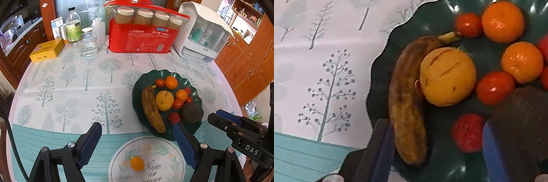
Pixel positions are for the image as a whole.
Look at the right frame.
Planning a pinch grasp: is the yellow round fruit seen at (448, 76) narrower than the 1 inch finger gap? no
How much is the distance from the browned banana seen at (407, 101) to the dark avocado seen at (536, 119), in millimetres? 117 millimetres
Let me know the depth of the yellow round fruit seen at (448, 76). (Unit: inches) 9.6 inches
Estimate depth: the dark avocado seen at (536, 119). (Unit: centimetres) 20.3 centimetres
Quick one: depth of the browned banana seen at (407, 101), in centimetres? 26.0 centimetres
